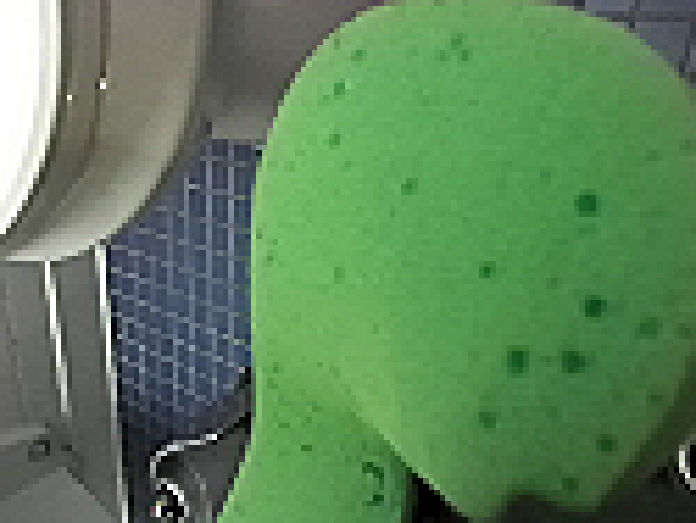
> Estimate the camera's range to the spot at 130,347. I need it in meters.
1.072 m
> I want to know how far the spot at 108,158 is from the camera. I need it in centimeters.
24.9 cm
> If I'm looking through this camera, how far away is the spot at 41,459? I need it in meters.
1.025 m
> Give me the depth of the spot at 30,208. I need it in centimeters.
24.8 cm
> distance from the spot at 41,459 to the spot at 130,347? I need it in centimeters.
27.9 cm
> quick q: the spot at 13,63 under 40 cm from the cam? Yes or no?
Yes
